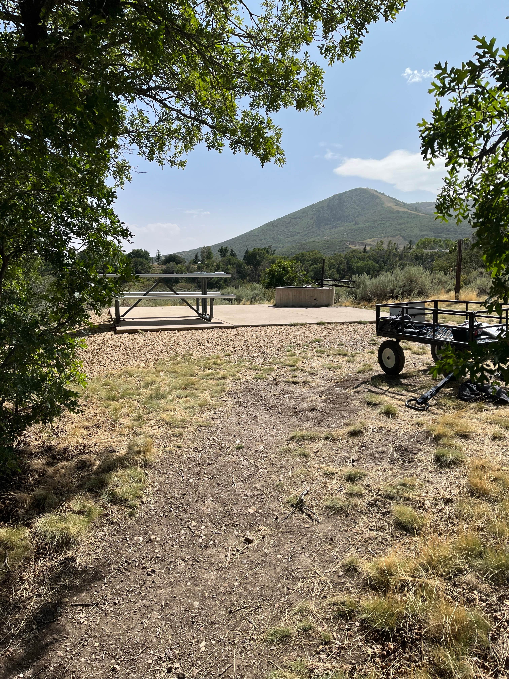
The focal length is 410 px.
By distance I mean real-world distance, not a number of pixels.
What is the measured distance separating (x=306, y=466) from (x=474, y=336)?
7.47ft

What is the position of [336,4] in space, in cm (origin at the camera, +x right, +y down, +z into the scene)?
(75, -305, 377)

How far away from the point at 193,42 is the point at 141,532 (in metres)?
3.84

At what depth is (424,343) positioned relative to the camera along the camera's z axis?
4.79 metres

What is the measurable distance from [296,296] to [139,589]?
449 inches

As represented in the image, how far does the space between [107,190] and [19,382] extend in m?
1.44

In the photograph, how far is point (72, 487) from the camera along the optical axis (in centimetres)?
286

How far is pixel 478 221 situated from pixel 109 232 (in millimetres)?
2454

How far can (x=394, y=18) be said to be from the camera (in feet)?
12.2

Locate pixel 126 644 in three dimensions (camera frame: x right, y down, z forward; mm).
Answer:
(-559, 1332, 1810)

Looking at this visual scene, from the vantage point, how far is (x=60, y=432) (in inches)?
146

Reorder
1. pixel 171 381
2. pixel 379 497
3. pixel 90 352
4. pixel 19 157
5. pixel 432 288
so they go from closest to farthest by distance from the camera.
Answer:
pixel 19 157, pixel 379 497, pixel 171 381, pixel 90 352, pixel 432 288

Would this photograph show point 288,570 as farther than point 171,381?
No

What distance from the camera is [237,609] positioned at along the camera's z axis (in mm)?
1961

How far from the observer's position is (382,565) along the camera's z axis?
2018mm

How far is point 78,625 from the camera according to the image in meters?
1.92

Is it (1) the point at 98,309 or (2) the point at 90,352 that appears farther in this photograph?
(2) the point at 90,352

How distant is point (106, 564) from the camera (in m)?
2.28

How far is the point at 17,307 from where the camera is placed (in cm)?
280

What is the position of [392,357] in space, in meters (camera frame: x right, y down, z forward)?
(1.66, 0.22, 4.96)

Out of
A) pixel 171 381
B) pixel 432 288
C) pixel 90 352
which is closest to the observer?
pixel 171 381

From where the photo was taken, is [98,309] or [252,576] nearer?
[252,576]

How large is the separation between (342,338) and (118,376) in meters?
4.24
